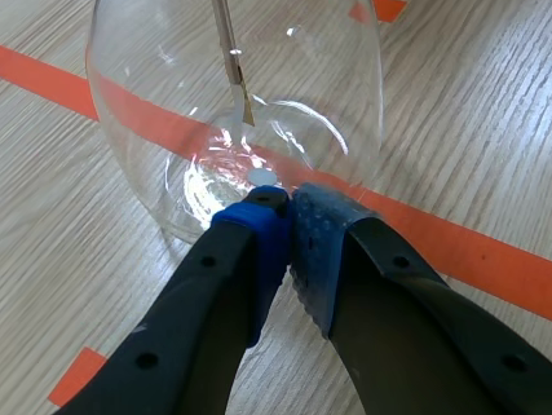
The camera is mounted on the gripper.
Length of the straight line joining the surface at <75, 345> and the surface at <506, 36>, in metres? 0.221
Length of the straight line joining the surface at <433, 76> and the surface at <128, 98>, in metres? 0.140
Length of the straight line joining the surface at <489, 153> and the surface at <14, 142>, in metres? 0.210
